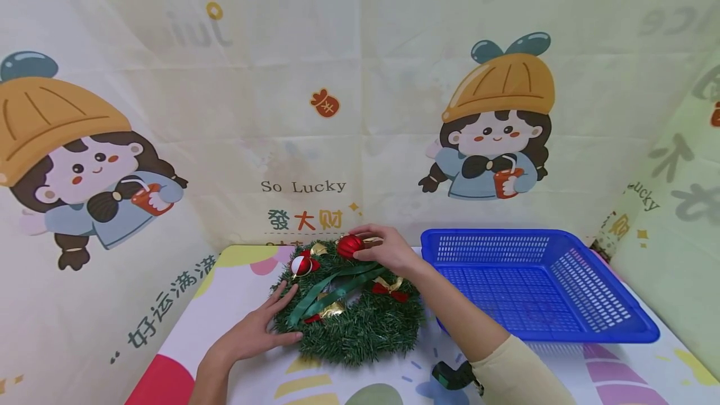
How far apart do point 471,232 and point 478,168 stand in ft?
0.547

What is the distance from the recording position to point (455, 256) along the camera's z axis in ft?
2.119

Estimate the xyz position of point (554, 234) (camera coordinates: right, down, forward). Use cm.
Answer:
(44.5, 8.3, 60.0)

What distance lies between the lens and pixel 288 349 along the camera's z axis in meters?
0.503

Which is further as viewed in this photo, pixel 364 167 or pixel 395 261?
pixel 364 167

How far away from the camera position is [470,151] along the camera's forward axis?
58.3cm

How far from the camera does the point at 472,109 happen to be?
52.9cm

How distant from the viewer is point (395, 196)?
2.138 ft

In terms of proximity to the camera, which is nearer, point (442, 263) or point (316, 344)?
point (316, 344)

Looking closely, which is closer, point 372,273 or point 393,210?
point 372,273

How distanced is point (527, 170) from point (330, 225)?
0.503m

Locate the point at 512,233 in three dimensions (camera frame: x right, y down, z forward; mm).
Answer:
(360, 83, 617)

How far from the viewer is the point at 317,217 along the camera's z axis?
2.261 feet

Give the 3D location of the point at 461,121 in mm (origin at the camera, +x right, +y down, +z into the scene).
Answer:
(213, -189, 549)

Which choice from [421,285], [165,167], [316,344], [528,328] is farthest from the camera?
[165,167]

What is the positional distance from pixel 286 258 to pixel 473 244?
48.1 centimetres

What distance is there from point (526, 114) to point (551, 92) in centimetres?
5.7

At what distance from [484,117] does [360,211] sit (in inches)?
14.31

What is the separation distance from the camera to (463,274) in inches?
24.49

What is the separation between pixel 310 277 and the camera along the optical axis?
0.562 m

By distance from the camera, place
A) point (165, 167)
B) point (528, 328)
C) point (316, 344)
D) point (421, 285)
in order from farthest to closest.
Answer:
point (165, 167)
point (528, 328)
point (316, 344)
point (421, 285)

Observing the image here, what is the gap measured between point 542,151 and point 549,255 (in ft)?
0.894

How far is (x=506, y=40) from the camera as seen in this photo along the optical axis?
1.501 ft
